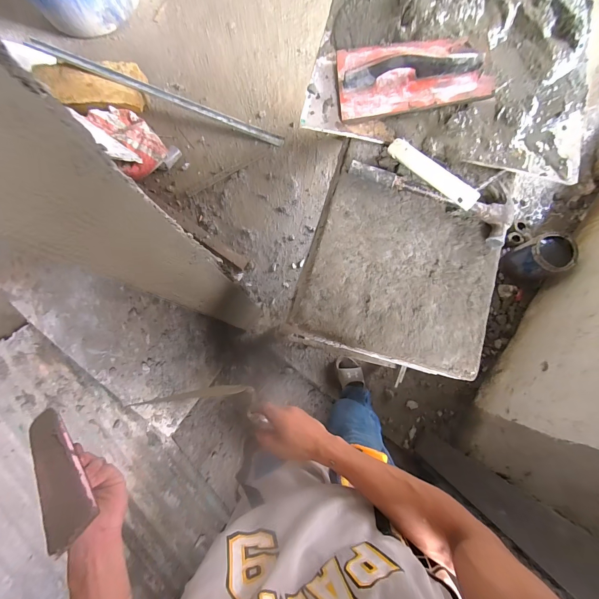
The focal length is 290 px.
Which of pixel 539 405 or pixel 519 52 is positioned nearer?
pixel 519 52

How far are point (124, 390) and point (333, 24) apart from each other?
1499 millimetres

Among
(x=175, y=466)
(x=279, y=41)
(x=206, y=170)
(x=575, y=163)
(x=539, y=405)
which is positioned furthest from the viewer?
(x=279, y=41)

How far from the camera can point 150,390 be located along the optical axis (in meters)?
1.33

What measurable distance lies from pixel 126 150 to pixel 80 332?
869 mm

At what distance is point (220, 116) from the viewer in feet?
4.94

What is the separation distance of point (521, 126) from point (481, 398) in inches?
38.82

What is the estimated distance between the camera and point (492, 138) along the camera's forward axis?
58.6 cm

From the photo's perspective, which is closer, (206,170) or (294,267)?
(294,267)

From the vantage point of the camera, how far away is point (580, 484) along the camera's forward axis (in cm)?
68.0

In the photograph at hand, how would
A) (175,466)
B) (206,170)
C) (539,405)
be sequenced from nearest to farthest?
1. (539,405)
2. (175,466)
3. (206,170)

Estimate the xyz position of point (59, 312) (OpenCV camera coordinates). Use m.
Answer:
(-1.170, 0.063, 1.412)

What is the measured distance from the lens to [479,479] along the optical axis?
32.35 inches

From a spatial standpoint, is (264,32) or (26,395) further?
(264,32)

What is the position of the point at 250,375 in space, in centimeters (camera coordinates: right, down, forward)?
(-23.1, 35.5, 136.0)

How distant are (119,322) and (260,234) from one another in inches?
31.65

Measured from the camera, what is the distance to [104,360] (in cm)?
135.1

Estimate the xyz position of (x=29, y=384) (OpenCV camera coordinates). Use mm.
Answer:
(-1261, 398, 1353)

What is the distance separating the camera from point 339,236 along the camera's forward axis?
0.57m

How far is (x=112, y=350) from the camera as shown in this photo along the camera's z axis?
136.0 centimetres

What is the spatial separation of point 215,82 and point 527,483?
221.2 centimetres

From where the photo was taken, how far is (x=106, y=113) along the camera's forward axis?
1454 millimetres

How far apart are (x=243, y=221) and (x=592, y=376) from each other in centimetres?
144.5
